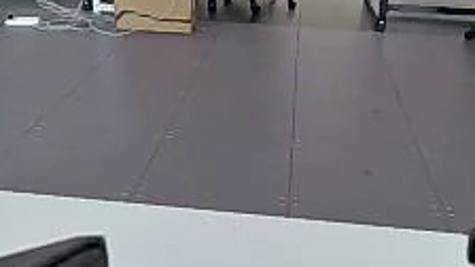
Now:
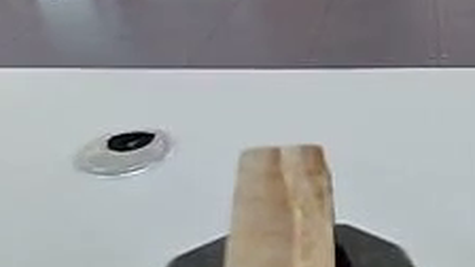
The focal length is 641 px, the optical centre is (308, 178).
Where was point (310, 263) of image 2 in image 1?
out of view
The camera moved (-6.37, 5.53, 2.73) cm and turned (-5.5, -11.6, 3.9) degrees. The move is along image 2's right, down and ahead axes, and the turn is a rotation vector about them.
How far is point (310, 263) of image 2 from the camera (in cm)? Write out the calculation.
Same point in image 1: out of view, so can't triangulate
Estimated depth ≈ 7.3 cm
